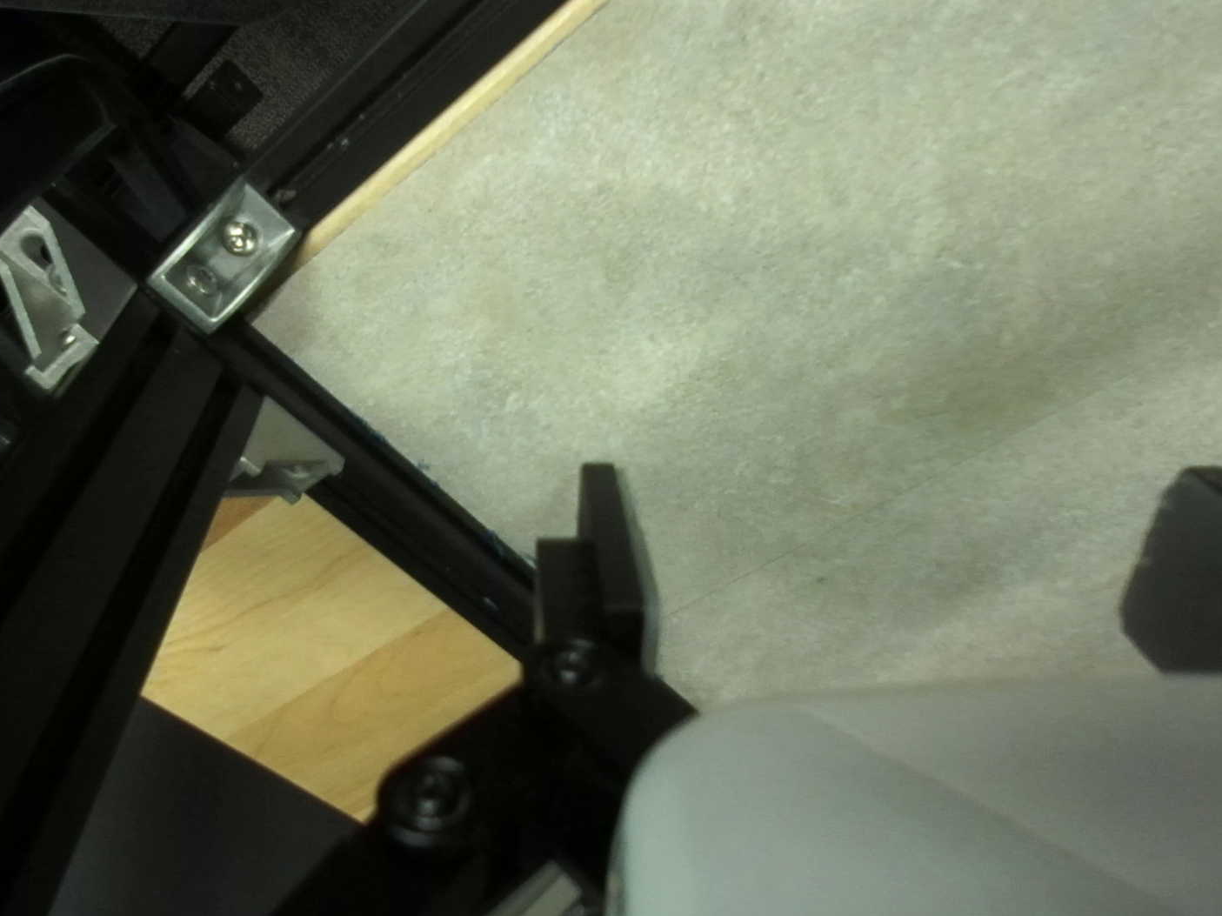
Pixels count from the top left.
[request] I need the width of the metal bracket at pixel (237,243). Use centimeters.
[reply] 2.0 centimeters, roughly.
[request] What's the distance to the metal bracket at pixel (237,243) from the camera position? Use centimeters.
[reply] Looks like 23.0 centimeters.
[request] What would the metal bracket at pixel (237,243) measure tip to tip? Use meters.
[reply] around 0.034 meters
